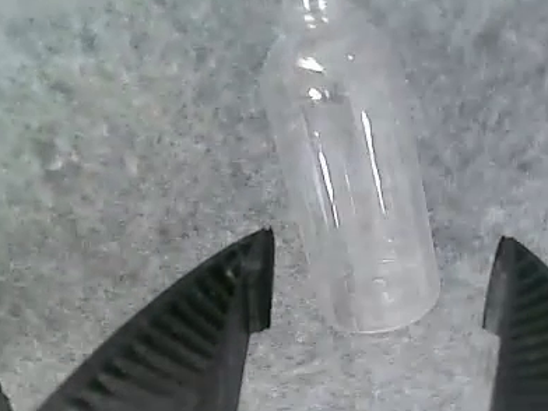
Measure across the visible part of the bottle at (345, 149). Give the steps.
True span ~ 4.7 cm
Edges: (283, 165), (412, 133)
Span in pixels = sqrt((412 - 283)**2 + (165 - 133)**2) = 133 px
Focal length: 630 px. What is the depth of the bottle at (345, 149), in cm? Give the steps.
Depth = focal length * true span / span in pixels = 630 * 4.7 / 133 = 22.3 cm
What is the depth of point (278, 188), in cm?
22.7
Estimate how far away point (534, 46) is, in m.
0.219
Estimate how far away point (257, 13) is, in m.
0.204
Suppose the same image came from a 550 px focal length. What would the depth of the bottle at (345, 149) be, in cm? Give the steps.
Depth = focal length * true span / span in pixels = 550 * 4.7 / 133 = 19.4 cm
